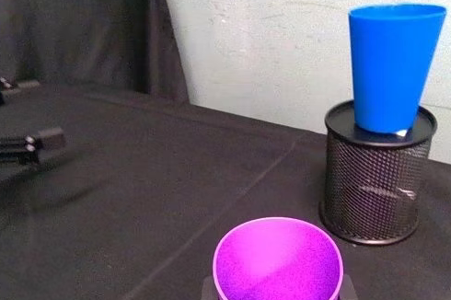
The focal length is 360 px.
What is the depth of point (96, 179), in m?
0.427
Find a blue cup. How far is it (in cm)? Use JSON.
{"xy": [393, 38], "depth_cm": 22.5}
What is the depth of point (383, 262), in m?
0.287
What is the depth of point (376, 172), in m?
0.266
